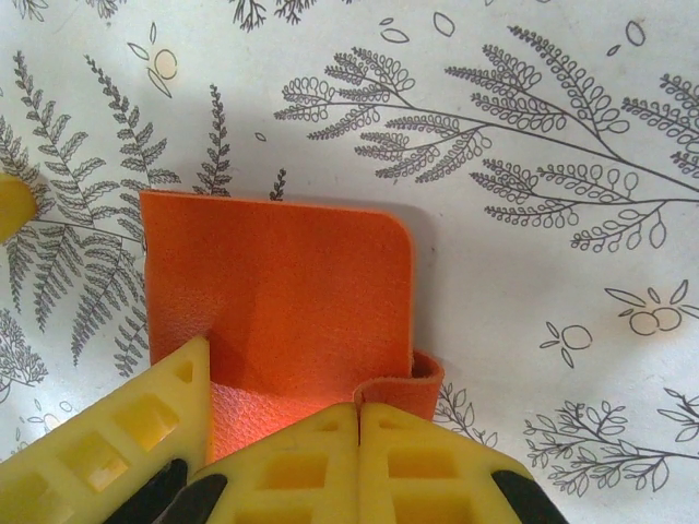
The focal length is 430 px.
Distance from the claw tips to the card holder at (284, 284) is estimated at 36 mm.
